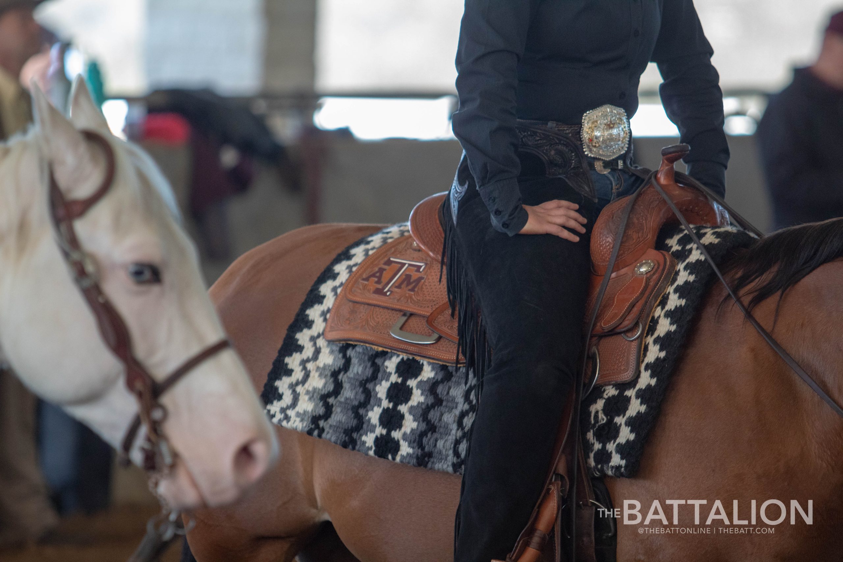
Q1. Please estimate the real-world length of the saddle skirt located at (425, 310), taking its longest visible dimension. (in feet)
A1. About 2.5 ft

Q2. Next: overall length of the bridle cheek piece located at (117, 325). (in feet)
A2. About 1.6 ft

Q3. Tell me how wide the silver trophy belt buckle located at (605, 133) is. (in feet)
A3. About 0.4 ft

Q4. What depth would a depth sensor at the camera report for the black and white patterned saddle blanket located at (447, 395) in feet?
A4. About 7.0 ft

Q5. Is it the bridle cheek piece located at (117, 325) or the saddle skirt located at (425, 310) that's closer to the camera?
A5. The bridle cheek piece

